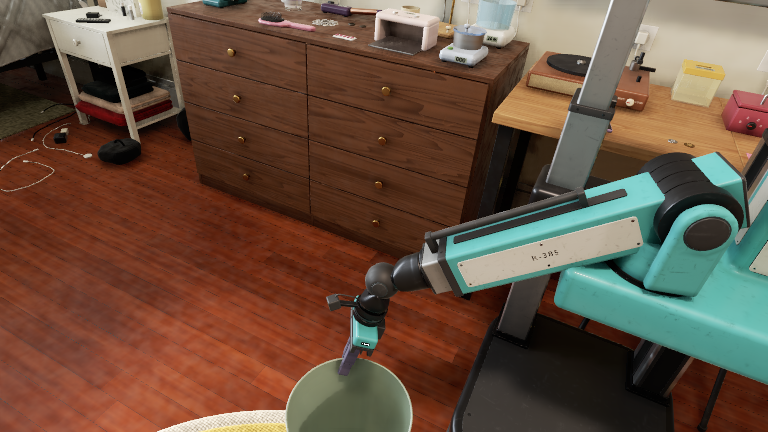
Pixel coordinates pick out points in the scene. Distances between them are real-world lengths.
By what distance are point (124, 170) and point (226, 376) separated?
1.444 m

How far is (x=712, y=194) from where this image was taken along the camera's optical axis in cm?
64.2

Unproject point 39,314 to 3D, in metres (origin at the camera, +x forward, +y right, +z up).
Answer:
(1.545, -1.170, -0.335)

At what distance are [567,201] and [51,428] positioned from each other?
1433mm

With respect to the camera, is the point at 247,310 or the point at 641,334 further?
the point at 247,310

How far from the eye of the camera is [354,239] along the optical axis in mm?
1983

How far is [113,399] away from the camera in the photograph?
131.6 cm

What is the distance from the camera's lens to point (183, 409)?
1307 mm

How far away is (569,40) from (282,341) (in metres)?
1.516

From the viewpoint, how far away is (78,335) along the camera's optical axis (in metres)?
1.487

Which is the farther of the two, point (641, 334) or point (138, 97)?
point (138, 97)

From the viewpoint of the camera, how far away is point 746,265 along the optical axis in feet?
2.575

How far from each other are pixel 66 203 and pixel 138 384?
114.3cm

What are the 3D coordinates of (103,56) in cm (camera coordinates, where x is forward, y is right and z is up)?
(229.3, -141.4, 80.4)

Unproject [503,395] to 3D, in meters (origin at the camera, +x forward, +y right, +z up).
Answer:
(1.108, 0.291, -0.437)

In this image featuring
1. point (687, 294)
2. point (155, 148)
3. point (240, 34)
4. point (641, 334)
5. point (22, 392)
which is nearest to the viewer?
point (687, 294)

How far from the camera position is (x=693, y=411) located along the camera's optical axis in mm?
1423

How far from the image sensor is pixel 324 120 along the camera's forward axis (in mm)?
1716

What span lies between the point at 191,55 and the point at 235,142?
0.385m

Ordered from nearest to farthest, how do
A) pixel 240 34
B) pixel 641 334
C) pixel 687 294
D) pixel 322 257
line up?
1. pixel 687 294
2. pixel 641 334
3. pixel 240 34
4. pixel 322 257

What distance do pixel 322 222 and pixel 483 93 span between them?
0.945m

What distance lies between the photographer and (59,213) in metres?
2.000
